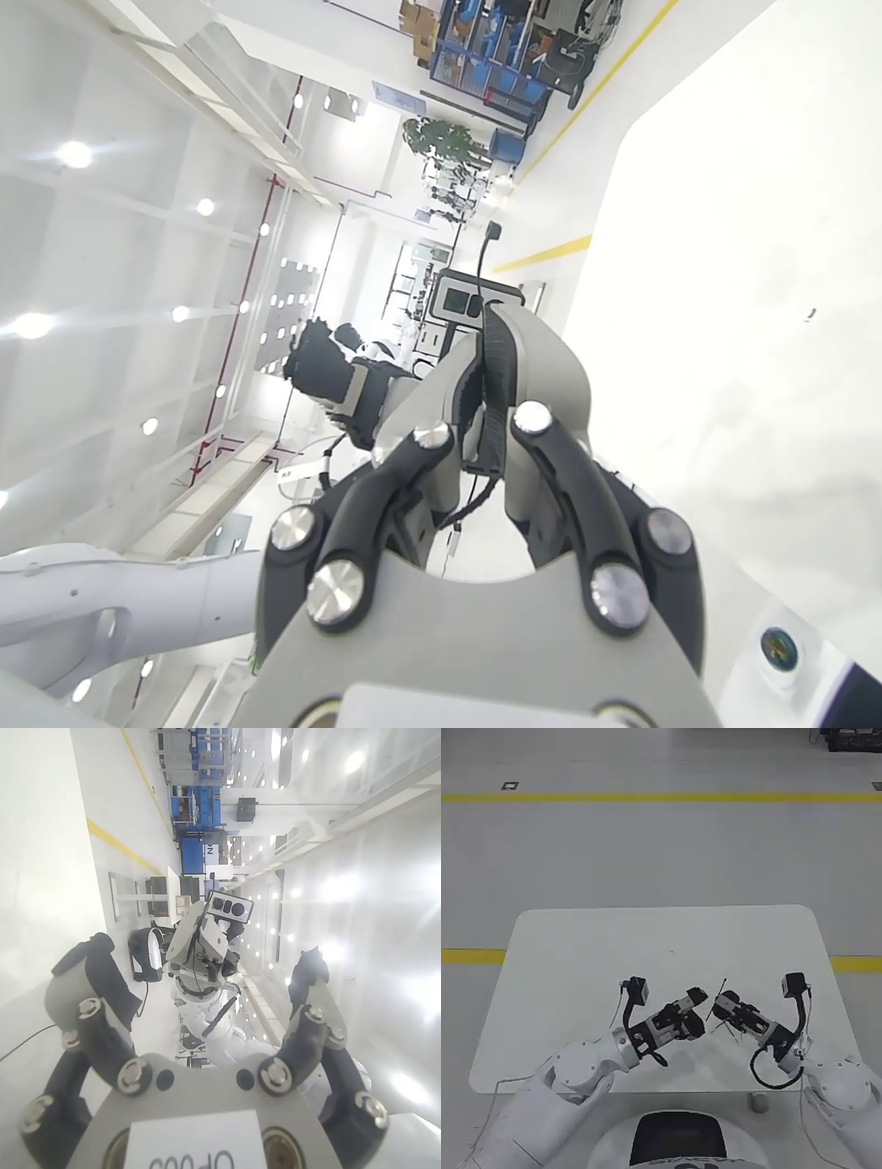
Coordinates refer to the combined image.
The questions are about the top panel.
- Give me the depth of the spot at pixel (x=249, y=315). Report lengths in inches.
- 296.6 inches
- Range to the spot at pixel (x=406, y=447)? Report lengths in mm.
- 86 millimetres
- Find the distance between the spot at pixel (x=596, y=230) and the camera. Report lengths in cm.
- 68.7 centimetres
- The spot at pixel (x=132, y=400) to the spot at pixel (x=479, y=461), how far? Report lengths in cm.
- 687.8 centimetres
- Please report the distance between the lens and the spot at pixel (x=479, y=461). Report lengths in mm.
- 215 millimetres
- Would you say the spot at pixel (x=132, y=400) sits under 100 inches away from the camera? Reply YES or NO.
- NO
